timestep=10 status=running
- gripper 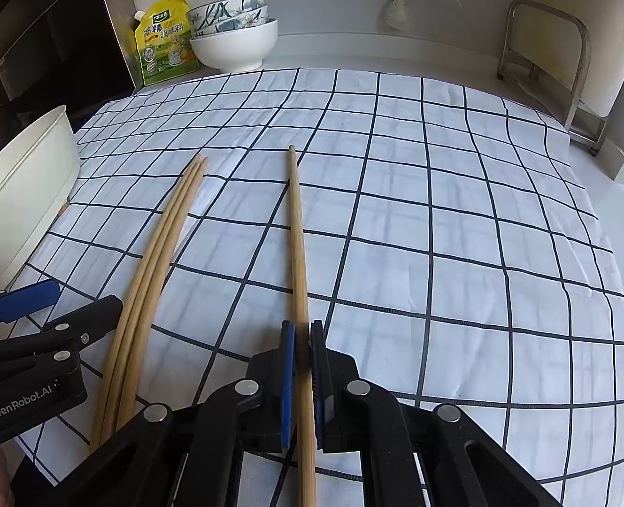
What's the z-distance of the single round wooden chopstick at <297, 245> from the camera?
around 0.157m

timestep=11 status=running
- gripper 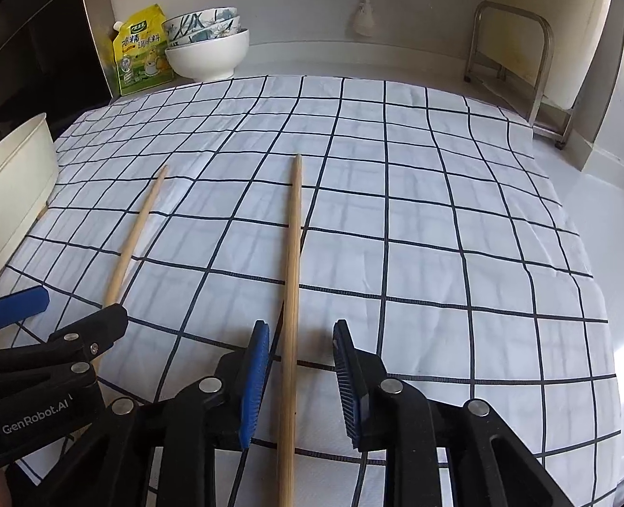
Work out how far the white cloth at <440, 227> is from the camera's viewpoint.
around 0.169m

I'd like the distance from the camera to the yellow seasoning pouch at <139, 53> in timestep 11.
around 0.381m

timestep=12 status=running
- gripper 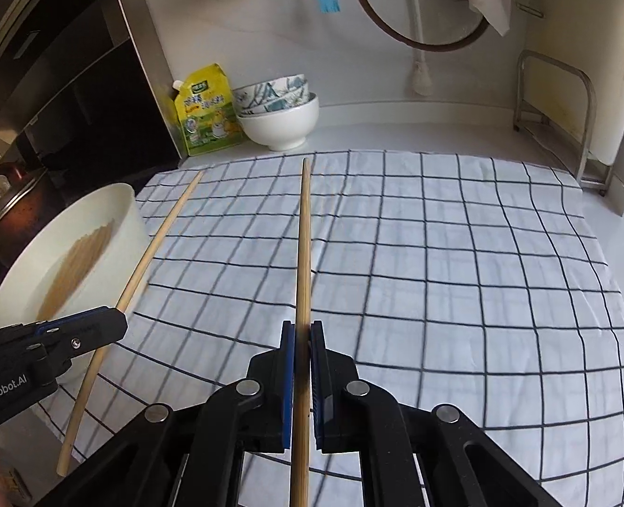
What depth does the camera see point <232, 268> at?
around 0.276m

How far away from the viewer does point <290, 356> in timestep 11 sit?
around 0.120m

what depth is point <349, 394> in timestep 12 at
around 0.075m

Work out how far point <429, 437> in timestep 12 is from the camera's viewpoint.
around 0.063m

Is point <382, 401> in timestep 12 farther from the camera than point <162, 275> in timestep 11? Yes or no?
no

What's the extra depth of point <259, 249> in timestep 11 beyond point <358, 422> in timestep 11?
around 0.093m

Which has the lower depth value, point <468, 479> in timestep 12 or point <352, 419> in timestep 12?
point <468, 479> in timestep 12

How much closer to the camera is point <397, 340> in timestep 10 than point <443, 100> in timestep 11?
0.138m

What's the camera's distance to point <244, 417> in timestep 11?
around 0.068m

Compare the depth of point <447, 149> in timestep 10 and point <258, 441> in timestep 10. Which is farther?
point <447, 149> in timestep 10

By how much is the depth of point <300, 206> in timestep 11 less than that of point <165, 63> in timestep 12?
0.257m

